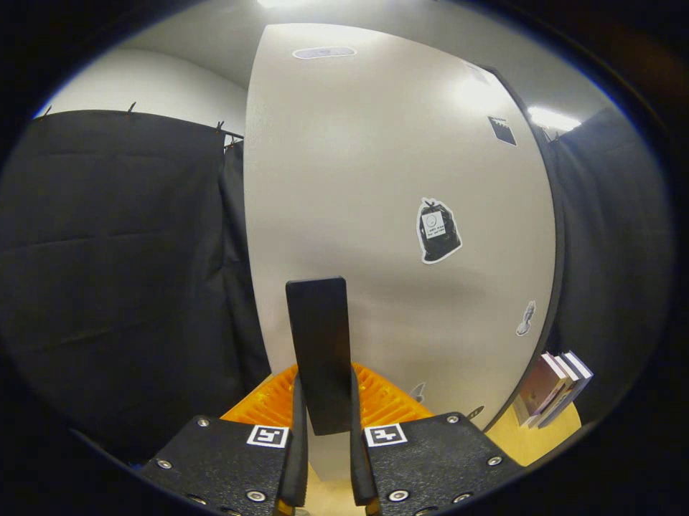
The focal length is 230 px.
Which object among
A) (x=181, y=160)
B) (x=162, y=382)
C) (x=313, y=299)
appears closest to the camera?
(x=313, y=299)

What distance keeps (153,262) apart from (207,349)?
0.485 m

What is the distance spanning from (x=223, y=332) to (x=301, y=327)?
3.294 feet

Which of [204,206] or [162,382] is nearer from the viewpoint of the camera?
[162,382]

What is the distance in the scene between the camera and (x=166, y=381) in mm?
626

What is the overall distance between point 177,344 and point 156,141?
41.84 inches

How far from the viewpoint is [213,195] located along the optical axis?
1021 mm

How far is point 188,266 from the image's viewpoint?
2.822 ft

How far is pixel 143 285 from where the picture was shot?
0.653m

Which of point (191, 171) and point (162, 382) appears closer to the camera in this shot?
point (162, 382)

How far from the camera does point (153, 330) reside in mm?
652

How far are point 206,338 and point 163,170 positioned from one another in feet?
2.953

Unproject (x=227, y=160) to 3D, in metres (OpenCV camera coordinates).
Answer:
(-0.644, -0.639, 1.103)

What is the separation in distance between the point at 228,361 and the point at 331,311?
1055 mm

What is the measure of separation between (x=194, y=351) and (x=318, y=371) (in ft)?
3.245

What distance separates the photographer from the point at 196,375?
0.751 m

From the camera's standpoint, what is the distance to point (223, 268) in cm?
97.9

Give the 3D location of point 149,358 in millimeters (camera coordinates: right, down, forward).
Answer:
(-762, 449, 598)

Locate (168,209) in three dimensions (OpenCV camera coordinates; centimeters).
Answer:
(-75.3, -25.2, 78.8)

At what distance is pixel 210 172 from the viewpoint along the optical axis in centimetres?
101.7

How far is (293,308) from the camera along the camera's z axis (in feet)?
0.366

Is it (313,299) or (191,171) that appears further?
(191,171)

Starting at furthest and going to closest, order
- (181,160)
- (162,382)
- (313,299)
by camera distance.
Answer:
(181,160) → (162,382) → (313,299)
